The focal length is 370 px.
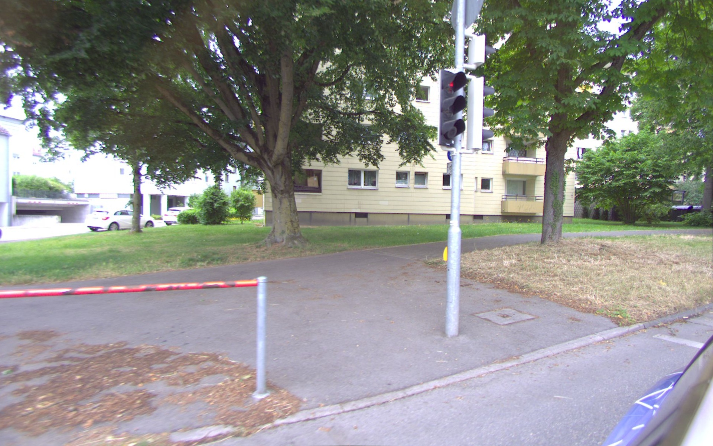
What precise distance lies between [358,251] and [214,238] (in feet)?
22.2

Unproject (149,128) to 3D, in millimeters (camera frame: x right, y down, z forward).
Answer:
(-6451, -2765, 11777)

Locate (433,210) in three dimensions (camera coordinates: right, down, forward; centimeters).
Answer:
(519, -50, 2351)

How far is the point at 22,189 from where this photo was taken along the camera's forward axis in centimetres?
3542

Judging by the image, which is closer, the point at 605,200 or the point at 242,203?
the point at 242,203

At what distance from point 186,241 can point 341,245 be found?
239 inches

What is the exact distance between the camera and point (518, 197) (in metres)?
27.7

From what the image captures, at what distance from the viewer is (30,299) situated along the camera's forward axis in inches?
235

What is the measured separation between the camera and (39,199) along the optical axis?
33645mm

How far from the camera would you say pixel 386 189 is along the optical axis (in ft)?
74.5

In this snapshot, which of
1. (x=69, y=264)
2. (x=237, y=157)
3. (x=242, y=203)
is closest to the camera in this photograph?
(x=69, y=264)

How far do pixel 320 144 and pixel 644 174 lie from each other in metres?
22.2

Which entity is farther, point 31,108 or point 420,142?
point 420,142

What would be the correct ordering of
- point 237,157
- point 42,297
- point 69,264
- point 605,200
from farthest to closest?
point 605,200, point 237,157, point 69,264, point 42,297

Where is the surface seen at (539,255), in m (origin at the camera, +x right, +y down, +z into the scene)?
(4.80, 0.90, 9.42)

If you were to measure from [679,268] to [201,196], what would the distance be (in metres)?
22.6

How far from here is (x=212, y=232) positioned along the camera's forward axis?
17.5 meters

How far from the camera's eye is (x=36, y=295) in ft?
20.2

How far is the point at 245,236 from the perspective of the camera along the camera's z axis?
15331mm

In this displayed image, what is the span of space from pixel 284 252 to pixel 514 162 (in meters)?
20.6

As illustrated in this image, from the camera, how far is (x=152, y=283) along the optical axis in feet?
23.1

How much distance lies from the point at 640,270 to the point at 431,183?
1622cm

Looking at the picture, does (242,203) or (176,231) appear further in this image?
(242,203)
